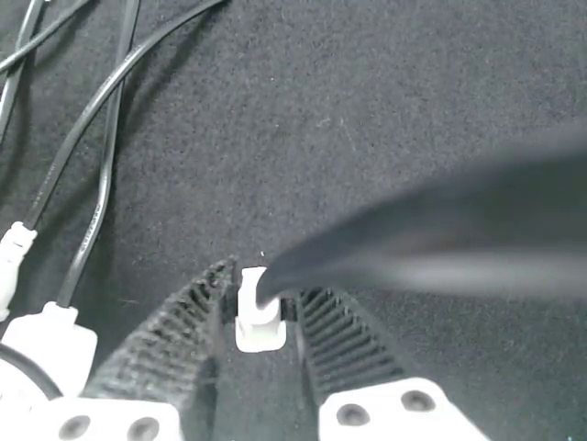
Is the distance from the camera to the small plug @ (256, 323) smaller than the distance from the camera to the point at (37, 324)? Write 1 for yes and 0 for no. Answer: 1
Is the distance from the camera to the point at (302, 305) smaller than the distance from the camera to the point at (448, 16)? Write 1 for yes and 0 for no. Answer: 1
Is the distance from the camera to the point at (222, 310) smaller than the distance from the camera to the point at (168, 371)? Write 1 for yes and 0 for no. Answer: 0
What's the depth to the point at (111, 251)? Tell me briefly. Answer: The depth is 16.9 cm.
Give me the range from the camera to the point at (134, 18). Tell me briefly. Answer: I'd say 17.7 cm.
